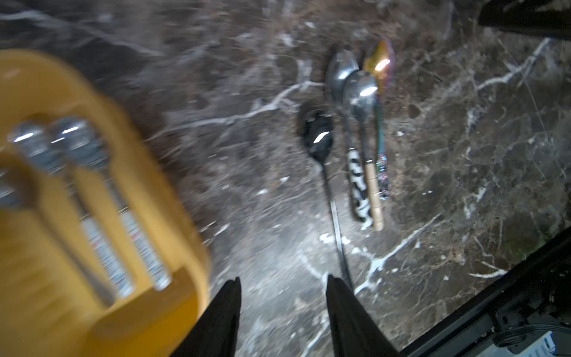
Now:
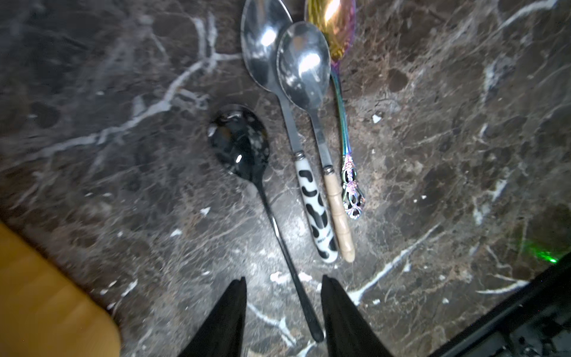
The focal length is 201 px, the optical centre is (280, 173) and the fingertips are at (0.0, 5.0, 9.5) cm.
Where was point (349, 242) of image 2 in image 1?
[380, 213]
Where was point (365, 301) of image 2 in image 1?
[387, 268]
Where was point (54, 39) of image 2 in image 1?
[217, 60]
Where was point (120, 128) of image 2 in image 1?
[242, 116]
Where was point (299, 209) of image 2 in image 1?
[346, 187]
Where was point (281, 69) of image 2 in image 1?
[350, 94]
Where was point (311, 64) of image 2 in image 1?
[366, 94]
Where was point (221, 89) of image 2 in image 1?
[307, 101]
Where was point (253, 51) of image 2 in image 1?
[332, 82]
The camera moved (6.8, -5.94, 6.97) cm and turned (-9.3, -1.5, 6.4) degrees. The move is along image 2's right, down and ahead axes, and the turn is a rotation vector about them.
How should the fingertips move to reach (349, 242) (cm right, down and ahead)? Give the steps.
Match in image 1: (380, 213)
Lens distortion: small
Without the rotation = (380, 213) rotated by (9.3, 1.5, -6.4) degrees = (387, 169)
Shift in y = 169 - 242 = -73 px
Pixels from centre = 169 - 173 = -4 px
Depth = (focal length * move down - pixels from centre * move ahead) / shift = (201 * (-5.94) - (-4) * 6.97) / (-73) = (-1193.94 - (-27.88)) / (-73) = -1166.06 / (-73) = 16.0 cm
Right of the camera ≈ 5.5 cm
Down from the camera ≈ 5.1 cm
From the fingertips = (right, down, depth) - fingertips = (5.5, 5.1, 16.0) - (0.0, 5.0, 9.5) = (5.5, 0.1, 6.5) cm
Between the fingers? no
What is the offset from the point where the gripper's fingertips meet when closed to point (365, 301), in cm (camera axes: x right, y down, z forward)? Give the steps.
Match in image 1: (387, 268)
Lens distortion: small
Without the rotation = (387, 268) rotated by (9.3, 1.5, -6.4) degrees = (395, 220)
Shift in y = 220 - 301 = -81 px
Pixels from centre = 220 - 173 = 47 px
Depth = (focal length * move down - pixels from centre * move ahead) / shift = (201 * (-5.94) - 47 * 6.97) / (-81) = (-1193.94 - 327.59) / (-81) = -1521.53 / (-81) = 18.8 cm
Right of the camera ≈ 8.0 cm
Down from the camera ≈ 11.3 cm
From the fingertips = (right, down, depth) - fingertips = (8.0, 11.3, 18.8) - (0.0, 5.0, 9.5) = (8.0, 6.3, 9.3) cm
Between the fingers? no
